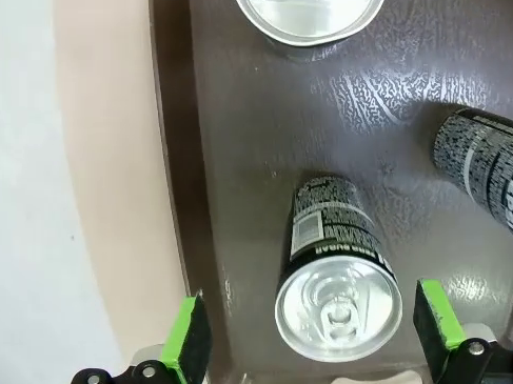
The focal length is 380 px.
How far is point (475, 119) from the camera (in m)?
0.200
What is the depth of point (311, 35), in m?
0.116
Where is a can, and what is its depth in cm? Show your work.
Position in the image: (337, 298)
Opposite edges: (285, 261), (395, 280)
Span in pixels = sqrt((395 - 285)^2 + (280 - 261)^2) = 112 px
Real span ≈ 4.5 cm
Distance from the camera = focal length * real span / span in pixels = 380 * 4.5 / 112 = 15.3 cm
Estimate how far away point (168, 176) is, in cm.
23.2
